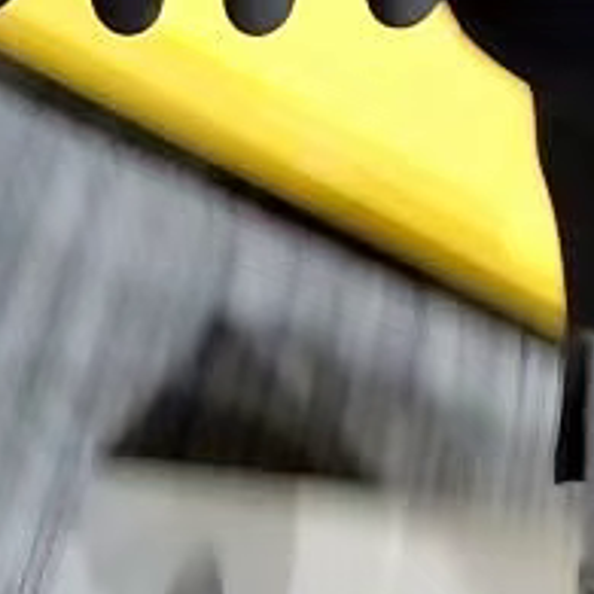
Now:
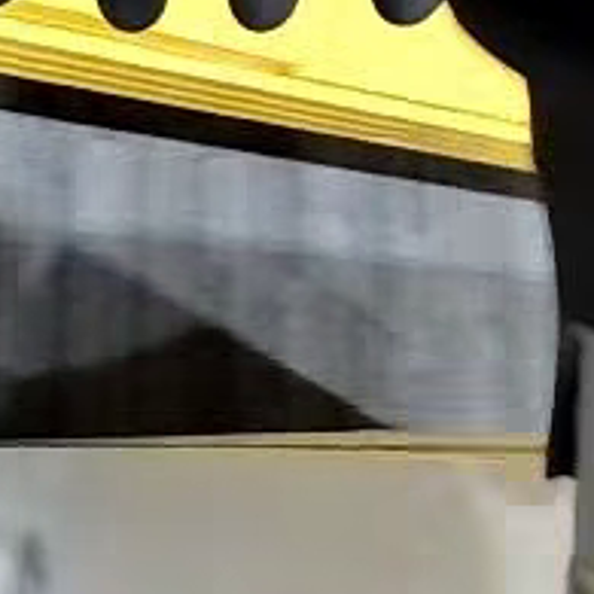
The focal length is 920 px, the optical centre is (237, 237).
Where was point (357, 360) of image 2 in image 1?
[422, 478]
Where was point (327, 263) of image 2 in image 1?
[415, 382]
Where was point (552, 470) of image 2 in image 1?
on the gripper
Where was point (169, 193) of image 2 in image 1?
[293, 281]
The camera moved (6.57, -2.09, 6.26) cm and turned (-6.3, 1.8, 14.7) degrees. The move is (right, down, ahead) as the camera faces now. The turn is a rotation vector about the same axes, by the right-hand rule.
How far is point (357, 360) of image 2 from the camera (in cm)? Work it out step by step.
Match in image 1: (422, 478)
Lens distortion: small
Without the rotation = (422, 478) rotated by (6.3, -1.8, -14.7) degrees = (430, 323)
Parallax in x = 430 - 357 = 73 px
Pixels from centre = 430 - 237 = 193 px
Depth = (focal length · move right - pixels from centre · move ahead) / parallax = (920 · 6.57 - 193 · 6.26) / 73 = (6044.4 - 1208.18) / 73 = 4836.22 / 73 = 66.2 cm
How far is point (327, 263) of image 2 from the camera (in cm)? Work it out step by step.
Match in image 1: (415, 382)
Lens distortion: small
Without the rotation = (415, 382) rotated by (6.3, -1.8, -14.7) degrees = (402, 235)
Parallax in x = 402 - 327 = 75 px
Pixels from centre = 402 - 237 = 165 px
Depth = (focal length · move right - pixels from centre · move ahead) / parallax = (920 · 6.57 - 165 · 6.26) / 75 = (6044.4 - 1032.9) / 75 = 5011.5 / 75 = 66.8 cm
